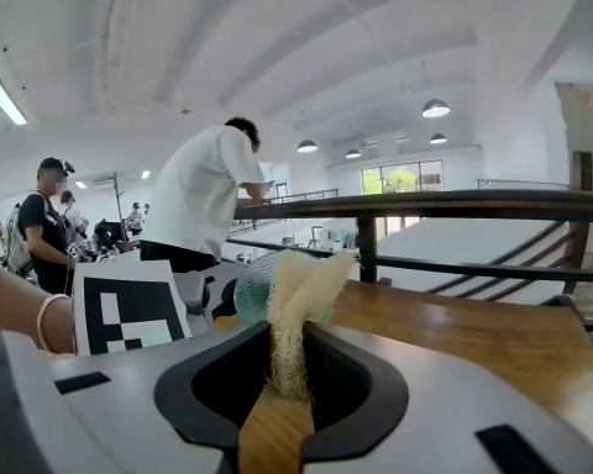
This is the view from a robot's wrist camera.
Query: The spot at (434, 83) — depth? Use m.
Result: 2.65
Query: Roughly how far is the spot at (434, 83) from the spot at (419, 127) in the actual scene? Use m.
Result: 1.57
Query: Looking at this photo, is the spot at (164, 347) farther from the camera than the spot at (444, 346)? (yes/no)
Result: No
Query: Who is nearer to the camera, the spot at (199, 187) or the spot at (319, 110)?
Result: spot at (199, 187)
